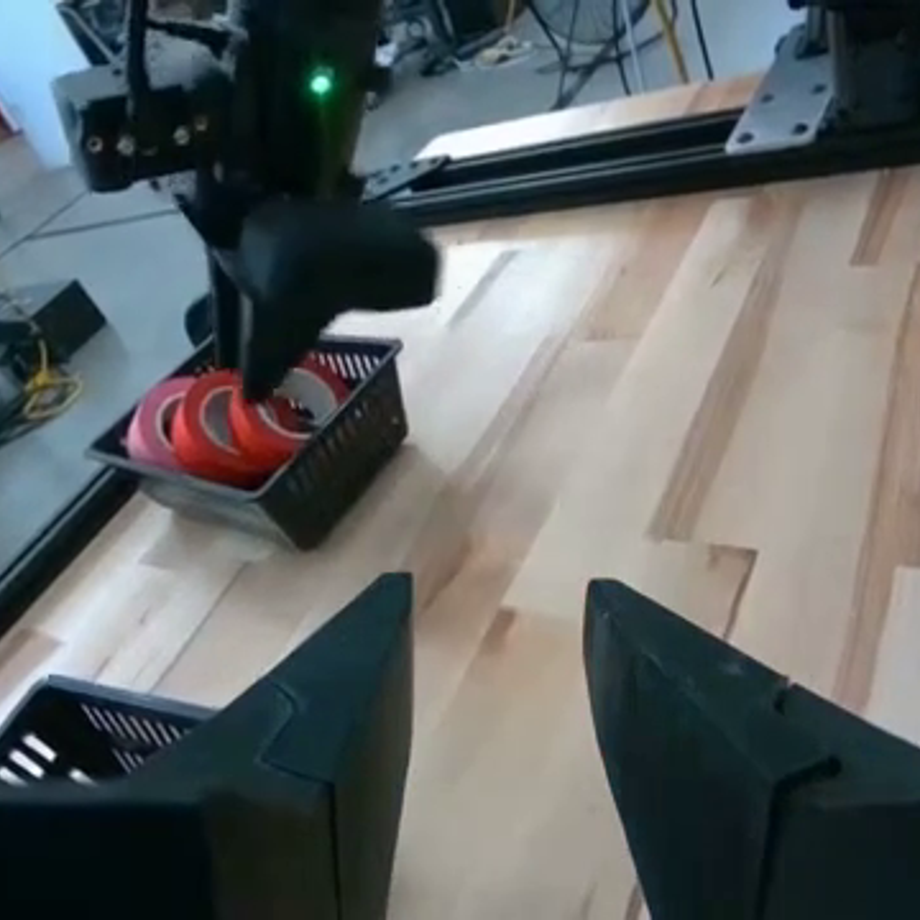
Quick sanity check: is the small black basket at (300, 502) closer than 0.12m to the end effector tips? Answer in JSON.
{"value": false}
